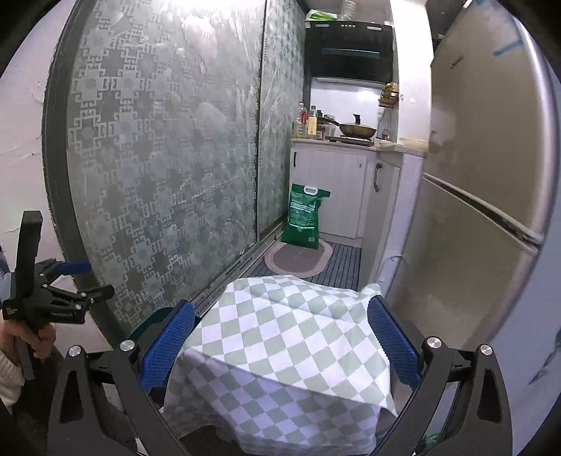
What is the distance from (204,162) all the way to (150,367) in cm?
74.7

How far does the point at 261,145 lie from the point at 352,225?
0.848 metres

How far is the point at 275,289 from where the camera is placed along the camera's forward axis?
38.1 centimetres

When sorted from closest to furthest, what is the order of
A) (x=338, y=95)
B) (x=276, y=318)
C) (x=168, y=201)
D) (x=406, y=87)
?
(x=276, y=318)
(x=168, y=201)
(x=406, y=87)
(x=338, y=95)

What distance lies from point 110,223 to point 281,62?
4.514ft

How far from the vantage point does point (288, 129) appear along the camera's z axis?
4.785ft

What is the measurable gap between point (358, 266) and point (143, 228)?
1211 mm

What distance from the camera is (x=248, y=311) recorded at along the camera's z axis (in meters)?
0.338

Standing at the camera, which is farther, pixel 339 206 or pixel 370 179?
pixel 339 206

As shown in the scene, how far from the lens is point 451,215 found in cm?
24.8

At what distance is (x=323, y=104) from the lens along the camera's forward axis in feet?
5.405

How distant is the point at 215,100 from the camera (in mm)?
651

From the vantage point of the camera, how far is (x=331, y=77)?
4.784ft

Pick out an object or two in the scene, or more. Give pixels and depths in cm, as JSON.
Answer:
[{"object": "green-and-white checked cloth", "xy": [281, 343], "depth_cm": 28.3}]

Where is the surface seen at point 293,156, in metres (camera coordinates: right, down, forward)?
(0.094, -0.562, 1.451)

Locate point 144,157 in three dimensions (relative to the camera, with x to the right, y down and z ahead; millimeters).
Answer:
(-361, -211, 465)

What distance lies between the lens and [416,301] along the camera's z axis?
364mm

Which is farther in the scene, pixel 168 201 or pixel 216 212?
pixel 216 212
